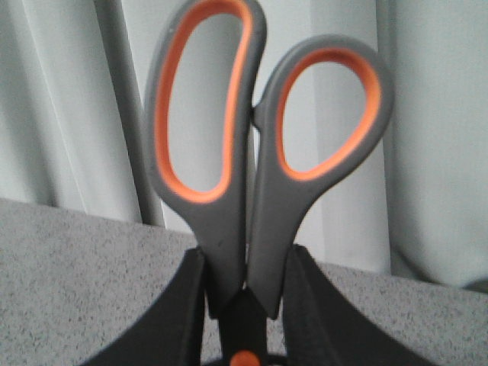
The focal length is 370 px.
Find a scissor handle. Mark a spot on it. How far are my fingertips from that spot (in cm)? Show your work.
Where the fingertips would meet: pixel (249, 276), depth ~ 11.7 cm
Scissor handle: pixel (214, 213), depth ~ 10.9 cm
Forward = object depth - fingertip depth = 10.9 - 11.7 = -0.8 cm
Right of the fingertips ~ -1.0 cm
Down from the fingertips ~ -2.1 cm
Total distance = sqrt(forward**2 + right**2 + down**2) = sqrt((-0.8)**2 + (-1.0)**2 + (-2.1)**2) = 2.5 cm
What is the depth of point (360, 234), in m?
0.345
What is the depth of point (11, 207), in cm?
49.8
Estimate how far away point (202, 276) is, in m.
0.095
